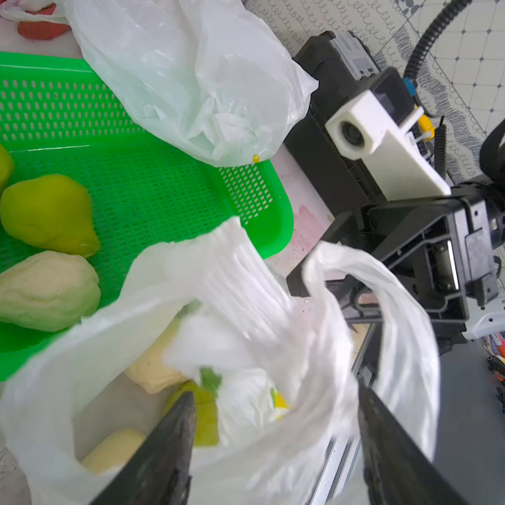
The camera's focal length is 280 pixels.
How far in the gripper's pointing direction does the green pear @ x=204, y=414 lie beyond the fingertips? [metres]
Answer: 0.112 metres forward.
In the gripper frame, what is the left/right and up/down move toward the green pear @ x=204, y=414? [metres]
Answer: It's 0.070 metres left and 0.171 metres down.
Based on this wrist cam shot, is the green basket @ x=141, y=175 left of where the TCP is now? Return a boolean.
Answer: true
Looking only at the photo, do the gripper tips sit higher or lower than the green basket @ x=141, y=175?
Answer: In the photo, the gripper tips appear lower than the green basket @ x=141, y=175.
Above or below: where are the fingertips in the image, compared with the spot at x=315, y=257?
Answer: In the image, the fingertips are below the spot at x=315, y=257.
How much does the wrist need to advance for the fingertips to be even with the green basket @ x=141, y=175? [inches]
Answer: Still 13.2 inches.
